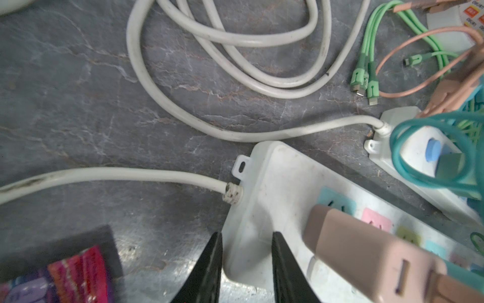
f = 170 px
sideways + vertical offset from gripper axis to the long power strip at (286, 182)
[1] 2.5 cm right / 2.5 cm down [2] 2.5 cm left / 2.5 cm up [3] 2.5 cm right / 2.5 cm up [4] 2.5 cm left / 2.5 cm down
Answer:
3
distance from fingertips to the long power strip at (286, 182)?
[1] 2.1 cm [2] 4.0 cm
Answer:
2
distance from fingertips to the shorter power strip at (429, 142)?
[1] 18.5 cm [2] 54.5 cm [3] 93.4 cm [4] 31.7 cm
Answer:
1
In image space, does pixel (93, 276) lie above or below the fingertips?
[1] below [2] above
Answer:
1
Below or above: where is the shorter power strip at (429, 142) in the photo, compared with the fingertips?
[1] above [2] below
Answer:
1
